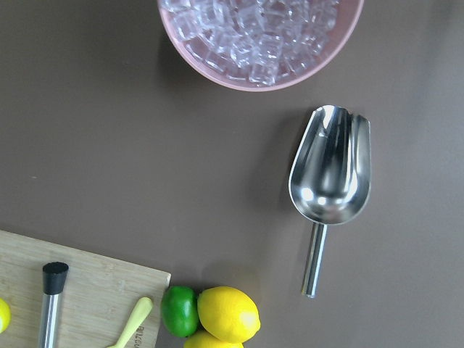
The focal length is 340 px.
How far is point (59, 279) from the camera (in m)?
0.45
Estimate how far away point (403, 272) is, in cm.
46.6
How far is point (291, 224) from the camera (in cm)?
46.0
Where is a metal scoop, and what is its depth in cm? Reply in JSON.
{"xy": [329, 181], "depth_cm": 42.5}
